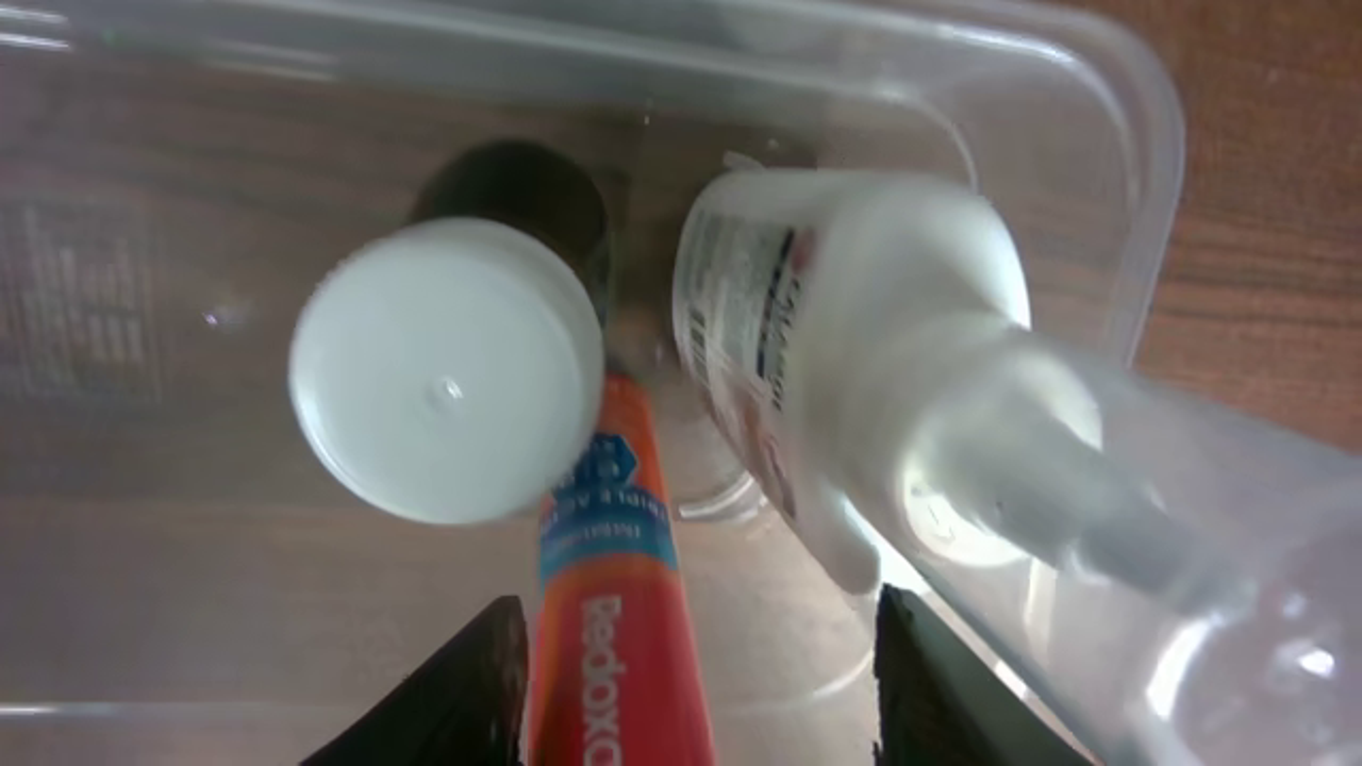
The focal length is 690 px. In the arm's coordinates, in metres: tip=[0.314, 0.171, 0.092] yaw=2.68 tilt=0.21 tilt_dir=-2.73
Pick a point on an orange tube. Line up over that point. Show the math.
Orange tube: at (620, 607)
Spot straight below the gripper: (673, 634)
Gap right in the image ≈ -0.007 m
Gap up in the image ≈ 0.003 m
Image right, in the arm's axes = (cos(yaw), sin(yaw)) = (cos(2.68), sin(2.68)) = (-0.895, 0.445)
Image up, in the arm's axes = (-sin(yaw), cos(yaw)) = (-0.445, -0.895)
Move = gap right × image right + gap up × image up = -0.007 × (-0.895, 0.445) + 0.003 × (-0.445, -0.895) = (0.005, -0.006) m
Goal = tip + move = (0.314, 0.171) + (0.005, -0.006) = (0.319, 0.165) m
Length of the move = √(0.005² + (-0.006)²) = 0.008 m
Already lined up (within 0.02 m)? 0.008 < 0.02, so yes
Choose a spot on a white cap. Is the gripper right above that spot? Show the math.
White cap: at (450, 394)
Spot straight below the gripper: (673, 634)
Gap right in the image ≈ -0.024 m
Gap up in the image ≈ 0.039 m
Image right, in the arm's axes = (cos(yaw), sin(yaw)) = (cos(2.68), sin(2.68)) = (-0.895, 0.445)
Image up, in the arm's axes = (-sin(yaw), cos(yaw)) = (-0.445, -0.895)
Move = gap right × image right + gap up × image up = -0.024 × (-0.895, 0.445) + 0.039 × (-0.445, -0.895) = (0.004, -0.046) m
Goal = tip + move = (0.314, 0.171) + (0.004, -0.046) = (0.318, 0.125) m
Length of the move = √(0.004² + (-0.046)²) = 0.046 m
Lined up (within 0.02 m)? 0.046 ≥ 0.02, so no
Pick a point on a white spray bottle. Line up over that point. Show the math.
White spray bottle: at (894, 362)
Spot straight below the gripper: (673, 634)
Gap right in the image ≈ 0.023 m
Gap up in the image ≈ 0.041 m
Image right, in the arm's axes = (cos(yaw), sin(yaw)) = (cos(2.68), sin(2.68)) = (-0.895, 0.445)
Image up, in the arm's axes = (-sin(yaw), cos(yaw)) = (-0.445, -0.895)
Move = gap right × image right + gap up × image up = 0.023 × (-0.895, 0.445) + 0.041 × (-0.445, -0.895) = (-0.039, -0.026) m
Goal = tip + move = (0.314, 0.171) + (-0.039, -0.026) = (0.275, 0.145) m
Length of the move = √((-0.039)² + (-0.026)²) = 0.047 m
Already lined up (within 0.02 m)? 0.047 ≥ 0.02, so no
